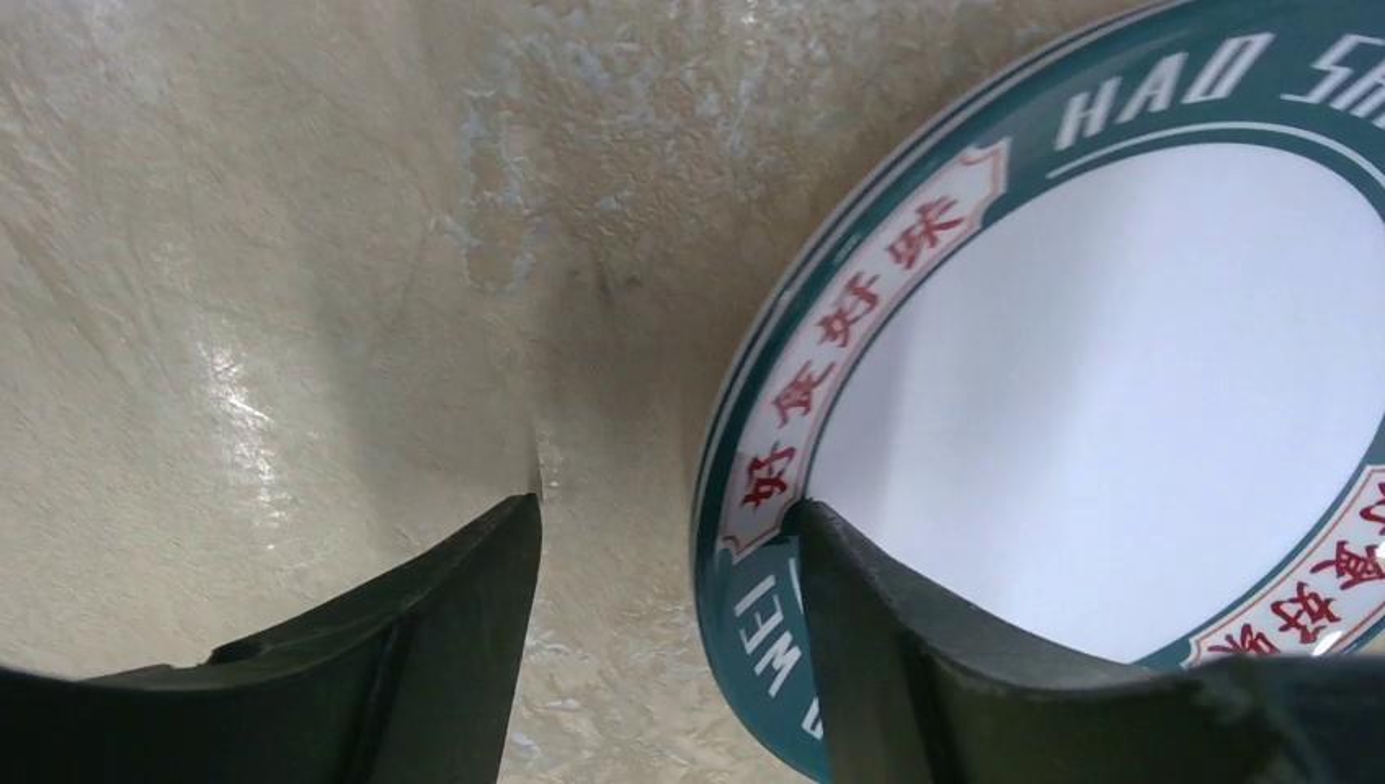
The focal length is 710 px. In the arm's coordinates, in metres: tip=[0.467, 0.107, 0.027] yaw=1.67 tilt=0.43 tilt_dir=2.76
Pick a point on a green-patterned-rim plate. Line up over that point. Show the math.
Green-patterned-rim plate: pixel (1194, 113)
Where the gripper would land: (657, 478)
Error right in the image ~ 0.095 m
Error up in the image ~ 0.079 m
Image right, in the arm's axes = (cos(yaw), sin(yaw)) = (cos(1.67), sin(1.67)) = (-0.099, 0.995)
Image up, in the arm's axes = (-sin(yaw), cos(yaw)) = (-0.995, -0.099)
Move = error right * image right + error up * image up = 0.095 * (-0.099, 0.995) + 0.079 * (-0.995, -0.099) = (-0.088, 0.087) m
Target = tip + move = (0.467, 0.107) + (-0.088, 0.087) = (0.379, 0.194) m
Distance to move = sqrt((-0.088)**2 + 0.087**2) = 0.124 m
Lined up before the move (within 0.02 m)? 0.124 >= 0.02, so no
